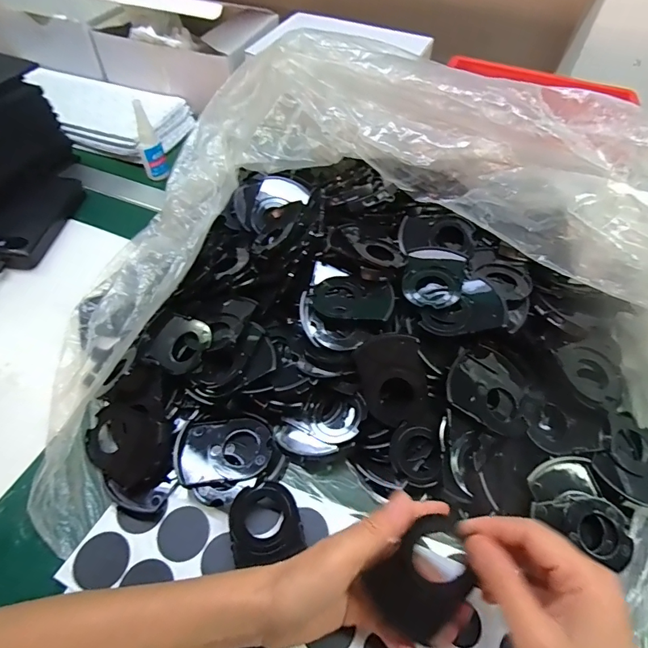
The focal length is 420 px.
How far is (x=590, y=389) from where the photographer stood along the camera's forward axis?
36.8cm

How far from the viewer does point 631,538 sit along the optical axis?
32.7cm

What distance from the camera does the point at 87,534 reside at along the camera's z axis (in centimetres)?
33.2

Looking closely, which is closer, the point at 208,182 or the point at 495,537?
the point at 495,537

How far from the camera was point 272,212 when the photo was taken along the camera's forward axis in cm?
48.8

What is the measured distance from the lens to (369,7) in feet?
4.893

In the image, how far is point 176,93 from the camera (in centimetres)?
71.0

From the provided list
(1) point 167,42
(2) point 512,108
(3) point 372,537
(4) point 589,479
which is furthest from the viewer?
(1) point 167,42

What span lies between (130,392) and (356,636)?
0.272m

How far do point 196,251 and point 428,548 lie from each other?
33.5 centimetres

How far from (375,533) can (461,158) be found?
0.378 m

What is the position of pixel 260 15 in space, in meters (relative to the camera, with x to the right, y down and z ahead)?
(-0.110, -0.534, 0.729)

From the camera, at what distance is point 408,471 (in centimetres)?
35.0

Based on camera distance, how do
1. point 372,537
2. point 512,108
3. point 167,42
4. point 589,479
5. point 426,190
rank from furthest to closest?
point 167,42 > point 426,190 > point 512,108 > point 589,479 > point 372,537

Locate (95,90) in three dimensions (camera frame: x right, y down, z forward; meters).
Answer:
(-0.369, -0.376, 0.678)

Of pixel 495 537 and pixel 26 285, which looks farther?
pixel 26 285

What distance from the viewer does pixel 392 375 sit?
36.7 centimetres

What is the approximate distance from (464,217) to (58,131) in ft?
1.886

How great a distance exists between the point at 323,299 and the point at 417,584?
0.240 m

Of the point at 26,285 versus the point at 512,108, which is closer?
the point at 512,108

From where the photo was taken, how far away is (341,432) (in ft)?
1.206

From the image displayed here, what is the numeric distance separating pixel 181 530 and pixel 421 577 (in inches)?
7.42

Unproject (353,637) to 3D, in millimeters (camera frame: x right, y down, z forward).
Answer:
(21, 223, 299)
